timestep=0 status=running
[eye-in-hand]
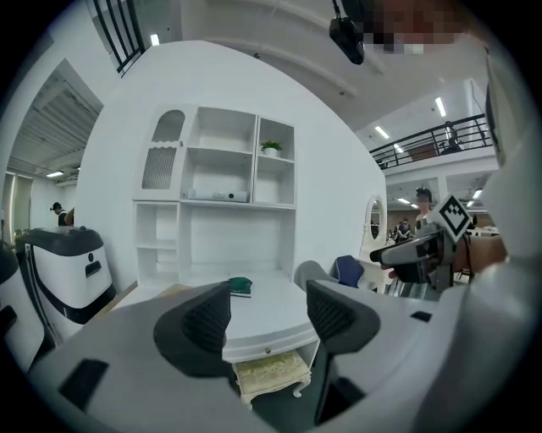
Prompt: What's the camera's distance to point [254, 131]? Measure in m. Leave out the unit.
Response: 0.743

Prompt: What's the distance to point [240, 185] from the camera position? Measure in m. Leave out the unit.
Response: 0.955

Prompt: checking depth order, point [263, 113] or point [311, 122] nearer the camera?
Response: point [263, 113]

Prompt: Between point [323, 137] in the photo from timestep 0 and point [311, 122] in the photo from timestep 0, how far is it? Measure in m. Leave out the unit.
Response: 0.218

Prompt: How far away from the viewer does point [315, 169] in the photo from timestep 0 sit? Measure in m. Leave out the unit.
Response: 1.182

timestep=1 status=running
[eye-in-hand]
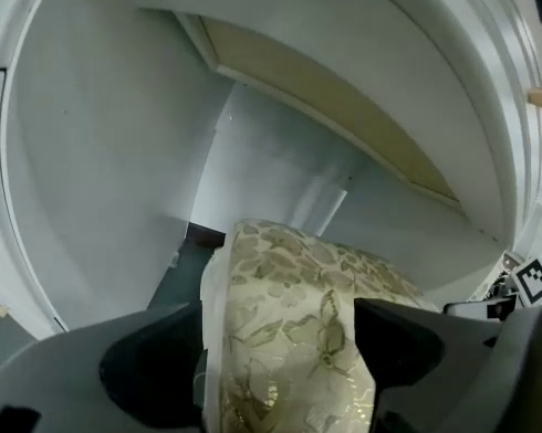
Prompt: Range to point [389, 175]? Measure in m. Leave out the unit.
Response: 0.500

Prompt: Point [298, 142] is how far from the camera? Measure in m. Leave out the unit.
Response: 0.580

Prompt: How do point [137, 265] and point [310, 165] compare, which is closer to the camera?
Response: point [137, 265]

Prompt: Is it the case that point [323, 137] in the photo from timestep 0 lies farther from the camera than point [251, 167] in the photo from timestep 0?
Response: yep

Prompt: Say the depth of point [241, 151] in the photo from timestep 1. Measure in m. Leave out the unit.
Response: 0.585

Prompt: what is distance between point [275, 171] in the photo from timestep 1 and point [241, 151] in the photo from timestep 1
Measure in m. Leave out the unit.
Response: 0.145

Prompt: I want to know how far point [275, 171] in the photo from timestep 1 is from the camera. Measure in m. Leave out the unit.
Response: 0.631

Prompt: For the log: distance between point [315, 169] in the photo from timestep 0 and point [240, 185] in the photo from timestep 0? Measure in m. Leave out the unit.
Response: 0.754

